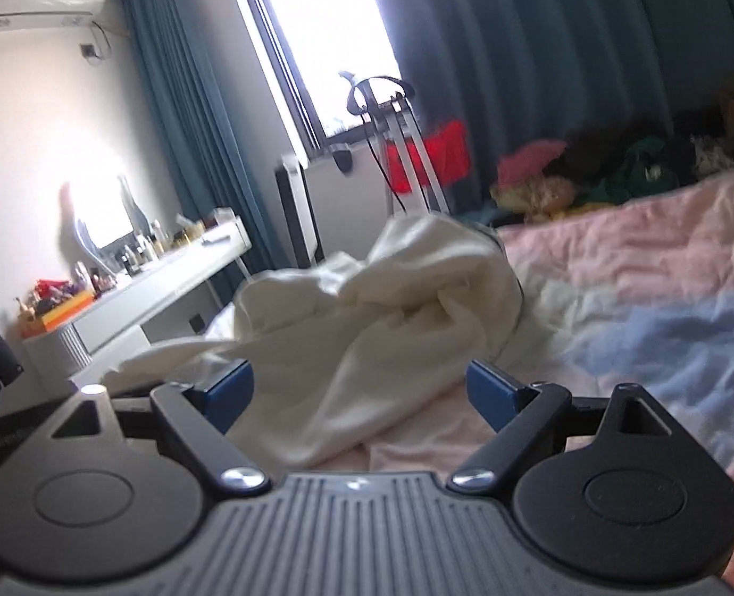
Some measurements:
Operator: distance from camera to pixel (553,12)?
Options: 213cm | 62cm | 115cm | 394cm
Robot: 115cm
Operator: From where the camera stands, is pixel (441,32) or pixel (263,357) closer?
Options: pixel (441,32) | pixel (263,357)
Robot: pixel (263,357)
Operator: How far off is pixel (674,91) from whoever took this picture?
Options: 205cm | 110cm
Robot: 110cm
